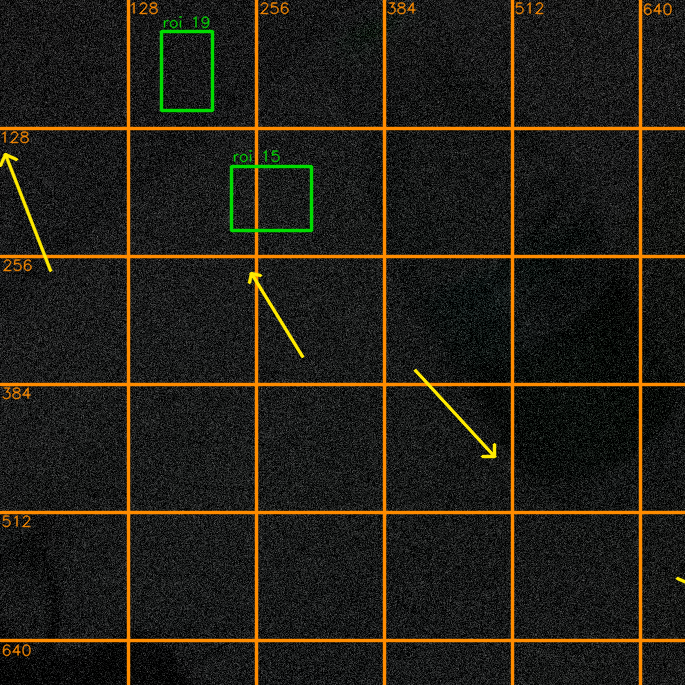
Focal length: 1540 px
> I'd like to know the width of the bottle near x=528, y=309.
About 57 mm
